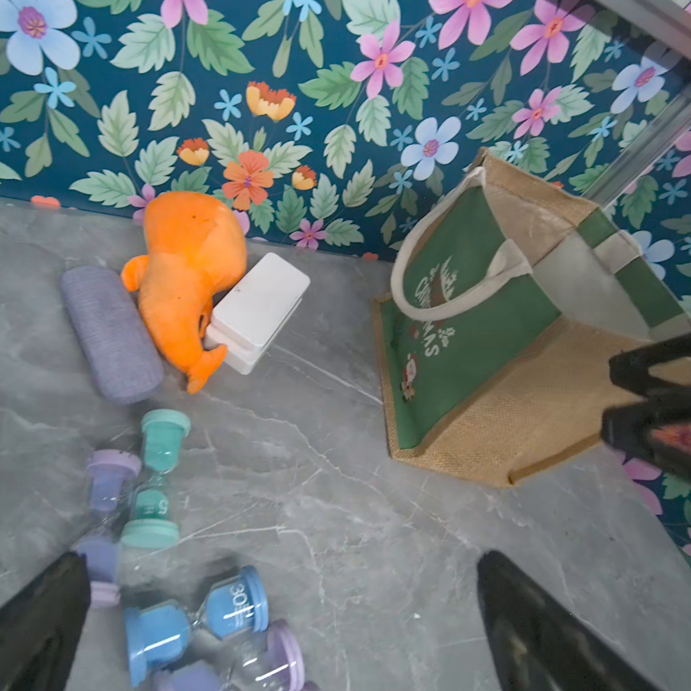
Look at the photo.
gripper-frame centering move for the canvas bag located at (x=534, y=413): 0.23 m to the right, 0.13 m down
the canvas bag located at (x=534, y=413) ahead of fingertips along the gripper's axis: 0.24 m
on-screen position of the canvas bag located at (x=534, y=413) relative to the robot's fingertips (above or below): above
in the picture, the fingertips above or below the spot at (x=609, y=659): above
